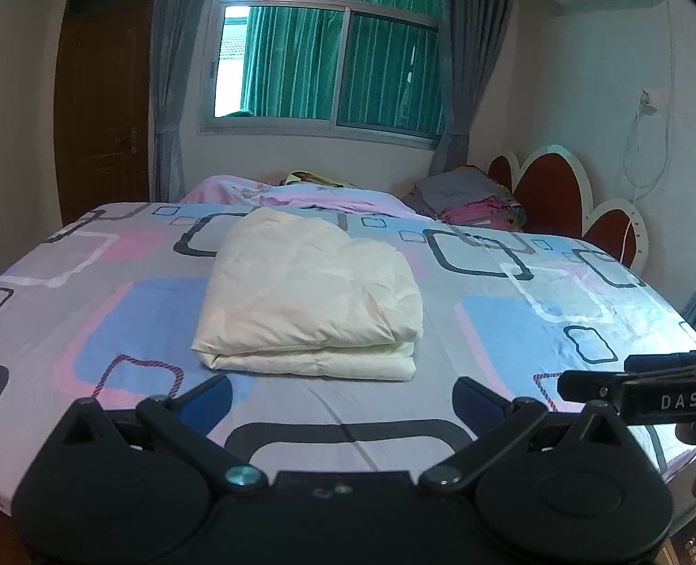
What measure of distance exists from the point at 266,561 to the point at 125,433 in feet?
0.216

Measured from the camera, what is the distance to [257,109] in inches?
77.83

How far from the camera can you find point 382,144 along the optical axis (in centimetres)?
212.5

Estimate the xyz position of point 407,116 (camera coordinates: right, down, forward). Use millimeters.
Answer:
(409, -1137, 2089)

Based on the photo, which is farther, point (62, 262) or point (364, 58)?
point (364, 58)

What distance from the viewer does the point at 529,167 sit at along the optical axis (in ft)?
5.732

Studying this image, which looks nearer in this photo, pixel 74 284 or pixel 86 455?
pixel 86 455

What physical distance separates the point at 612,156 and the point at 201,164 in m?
2.375

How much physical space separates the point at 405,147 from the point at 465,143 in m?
0.421

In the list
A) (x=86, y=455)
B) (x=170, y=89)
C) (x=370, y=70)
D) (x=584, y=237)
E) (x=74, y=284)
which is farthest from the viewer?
(x=370, y=70)

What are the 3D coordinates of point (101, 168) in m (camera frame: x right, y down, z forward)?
(-1.695, -0.813, 1.773)

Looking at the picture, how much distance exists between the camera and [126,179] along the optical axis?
6.059 ft

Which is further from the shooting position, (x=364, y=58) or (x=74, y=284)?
(x=364, y=58)

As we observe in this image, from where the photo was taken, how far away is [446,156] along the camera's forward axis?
212.7 centimetres

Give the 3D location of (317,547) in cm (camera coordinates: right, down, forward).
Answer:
(-0.5, 4.1, 4.0)

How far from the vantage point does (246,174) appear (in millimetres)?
2076

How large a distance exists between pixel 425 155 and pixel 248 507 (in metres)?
2.390

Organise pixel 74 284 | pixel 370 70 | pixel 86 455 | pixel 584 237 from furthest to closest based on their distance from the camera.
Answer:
pixel 370 70 → pixel 584 237 → pixel 74 284 → pixel 86 455

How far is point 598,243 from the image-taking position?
123.1 centimetres

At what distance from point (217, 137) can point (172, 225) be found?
1583 mm

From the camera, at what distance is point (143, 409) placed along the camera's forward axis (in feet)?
0.261

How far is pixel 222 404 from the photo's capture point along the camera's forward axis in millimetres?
122

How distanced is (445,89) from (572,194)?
1.092 meters
